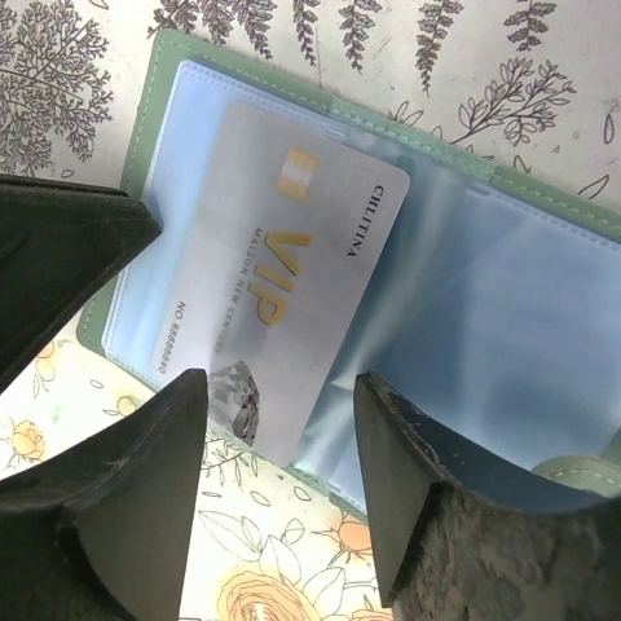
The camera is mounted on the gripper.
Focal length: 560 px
Q: What is the lateral distance, with direction, from the gripper tips to the card holder near (550,317), in inches?
A: 2.5 inches right
